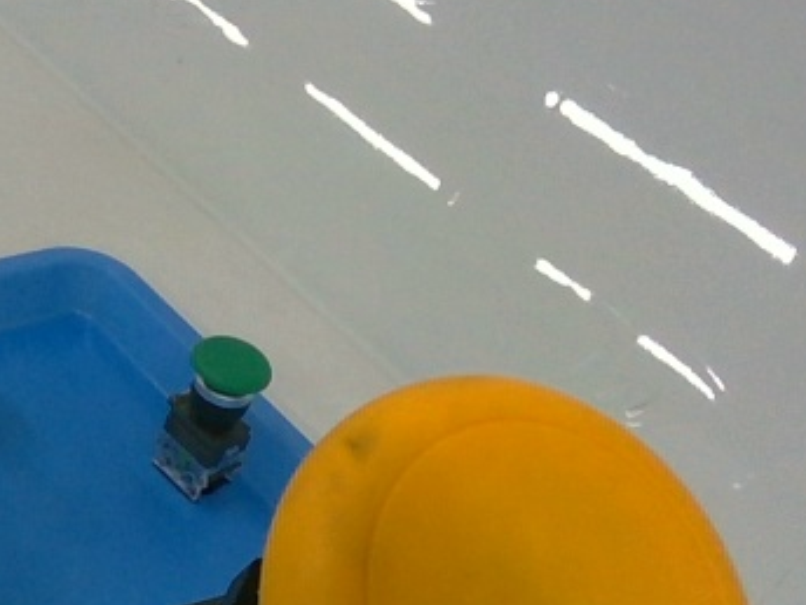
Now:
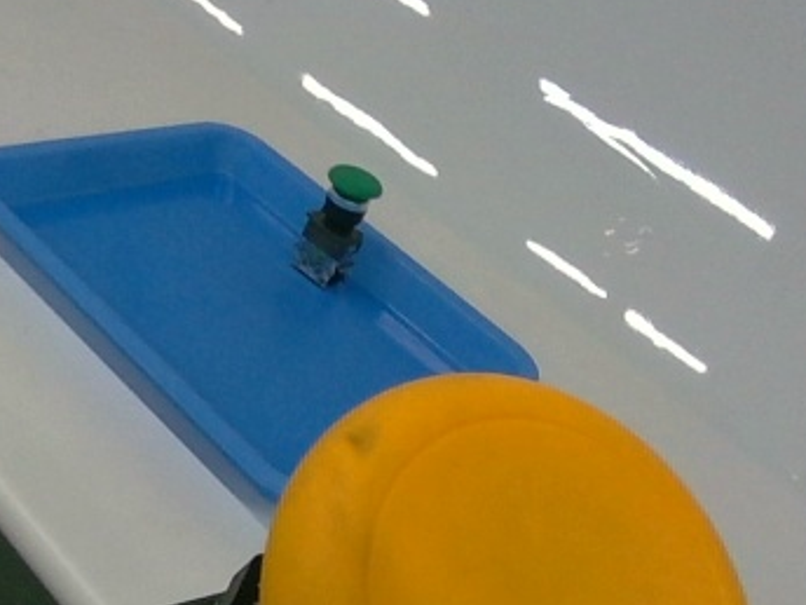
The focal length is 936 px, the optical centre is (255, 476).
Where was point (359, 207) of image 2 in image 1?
[239, 401]
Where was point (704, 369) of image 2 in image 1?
hidden
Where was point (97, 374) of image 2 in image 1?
out of view
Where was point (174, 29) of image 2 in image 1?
[61, 93]
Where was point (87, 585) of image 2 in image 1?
out of view
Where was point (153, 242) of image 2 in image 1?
out of view
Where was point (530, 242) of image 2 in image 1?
hidden
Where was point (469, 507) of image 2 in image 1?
moved
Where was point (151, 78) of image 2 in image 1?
[11, 167]
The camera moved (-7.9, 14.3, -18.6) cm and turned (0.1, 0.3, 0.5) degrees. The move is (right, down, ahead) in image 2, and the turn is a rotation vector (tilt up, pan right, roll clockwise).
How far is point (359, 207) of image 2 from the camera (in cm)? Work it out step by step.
In image 1: (239, 401)
Lens distortion: small
With the camera's turn undone = (239, 401) rotated by (-0.1, -0.3, -0.5) degrees = (233, 403)
Shift in y = 403 - 207 = 196 px
Pixels from centre = 403 - 476 = -73 px
Depth = (focal length * move down - pixels from centre * move ahead) / shift = (936 * 14.3 - (-73) * (-18.6)) / 196 = (13384.8 - 1357.8) / 196 = 12027 / 196 = 61.4 cm
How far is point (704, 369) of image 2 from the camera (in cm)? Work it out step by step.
In image 1: hidden, so can't triangulate
Depth ≈ 70.7 cm
